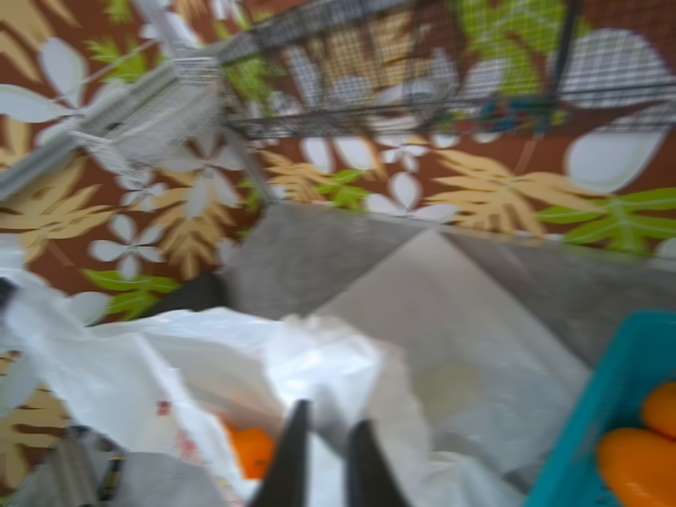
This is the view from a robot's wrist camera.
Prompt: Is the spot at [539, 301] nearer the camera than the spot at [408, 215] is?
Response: yes

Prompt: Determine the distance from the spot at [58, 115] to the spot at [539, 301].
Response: It's about 882mm.

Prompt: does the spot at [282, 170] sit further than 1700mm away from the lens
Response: no

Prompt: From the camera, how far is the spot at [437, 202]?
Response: 593mm, roughly.

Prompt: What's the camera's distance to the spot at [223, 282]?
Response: I'd say 731mm.

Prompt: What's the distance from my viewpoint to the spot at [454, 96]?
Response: Estimated at 427mm.

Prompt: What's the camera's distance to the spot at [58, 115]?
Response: The depth is 501mm.

